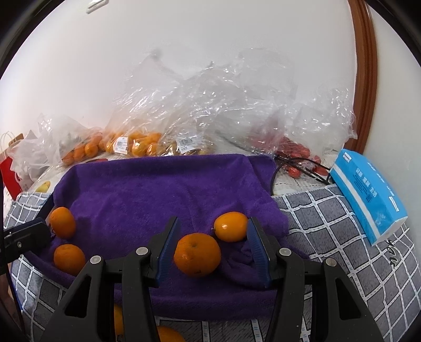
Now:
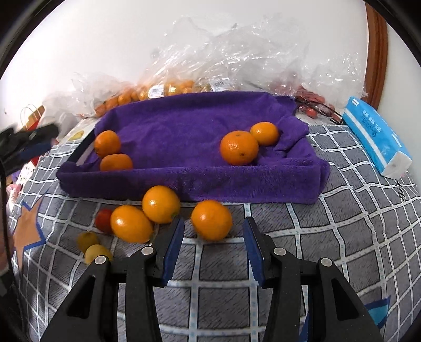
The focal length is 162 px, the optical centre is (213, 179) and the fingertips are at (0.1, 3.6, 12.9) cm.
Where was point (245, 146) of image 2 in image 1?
[202, 260]
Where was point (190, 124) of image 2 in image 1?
[148, 202]
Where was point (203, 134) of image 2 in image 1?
[160, 220]
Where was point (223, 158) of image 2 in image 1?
[177, 267]
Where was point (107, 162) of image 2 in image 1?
[59, 257]
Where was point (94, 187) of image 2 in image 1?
[52, 276]
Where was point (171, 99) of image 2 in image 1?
[131, 163]
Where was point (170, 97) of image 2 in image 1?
[130, 160]
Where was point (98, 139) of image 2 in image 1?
[52, 218]
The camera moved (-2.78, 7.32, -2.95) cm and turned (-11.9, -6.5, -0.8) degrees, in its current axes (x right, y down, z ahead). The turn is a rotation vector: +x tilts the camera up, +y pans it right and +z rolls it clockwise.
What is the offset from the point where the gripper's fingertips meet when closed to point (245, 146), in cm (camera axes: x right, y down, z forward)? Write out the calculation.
Same point in image 1: (202, 260)
Lens distortion: too large to triangulate
Estimated depth ≈ 16.0 cm
Right of the camera = (x - centre x) · depth / focal length = (245 - 213) · 16.0 / 162 = 3.2 cm
Down from the camera = (y - centre y) · depth / focal length = (146 - 179) · 16.0 / 162 = -3.3 cm
From the fingertips = (right, down, depth) - fingertips = (3.2, -3.3, 16.0) - (0.1, 3.6, 12.9) = (3.1, -6.9, 3.1) cm
If I closed now, would that point be between the fingertips? no
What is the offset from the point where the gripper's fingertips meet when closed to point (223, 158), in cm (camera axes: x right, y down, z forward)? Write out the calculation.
Same point in image 1: (177, 267)
Lens distortion: too large to triangulate
Estimated depth ≈ 17.5 cm
Right of the camera = (x - centre x) · depth / focal length = (223 - 213) · 17.5 / 162 = 1.1 cm
Down from the camera = (y - centre y) · depth / focal length = (158 - 179) · 17.5 / 162 = -2.3 cm
From the fingertips = (right, down, depth) - fingertips = (1.1, -2.3, 17.5) - (0.1, 3.6, 12.9) = (1.0, -5.9, 4.6) cm
If I closed now, would that point be between the fingertips? no
